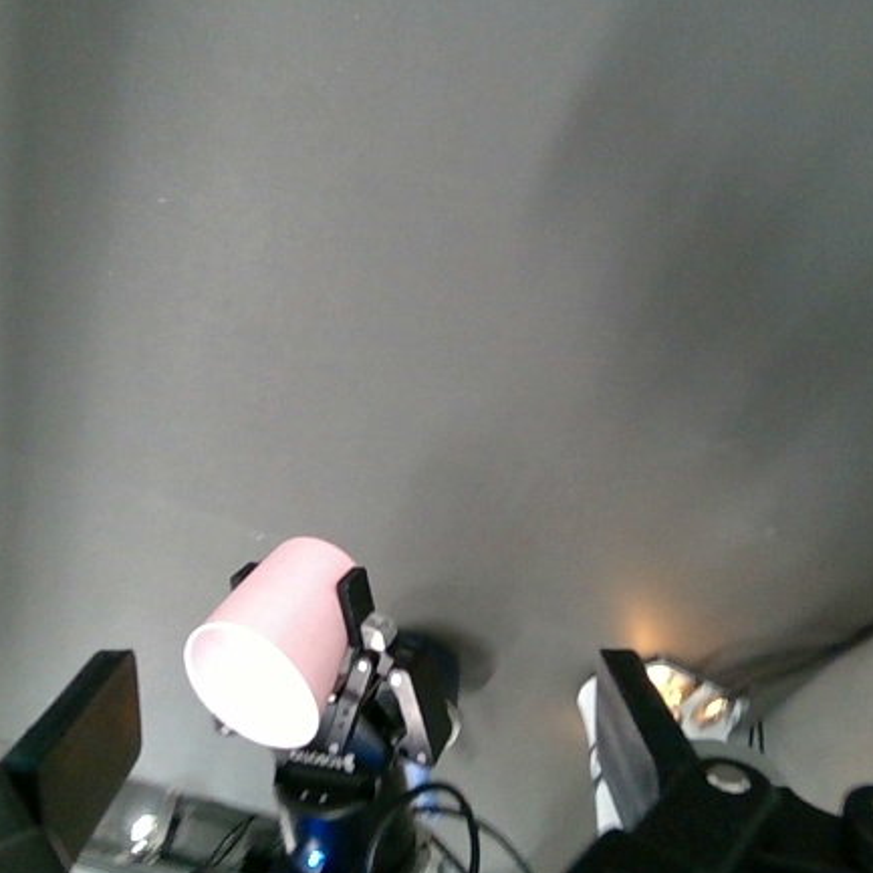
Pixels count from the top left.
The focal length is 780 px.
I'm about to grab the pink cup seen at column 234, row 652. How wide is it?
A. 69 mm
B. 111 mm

A.

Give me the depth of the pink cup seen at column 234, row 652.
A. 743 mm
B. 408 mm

B.

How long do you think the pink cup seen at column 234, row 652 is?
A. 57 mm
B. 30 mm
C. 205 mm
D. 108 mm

D.

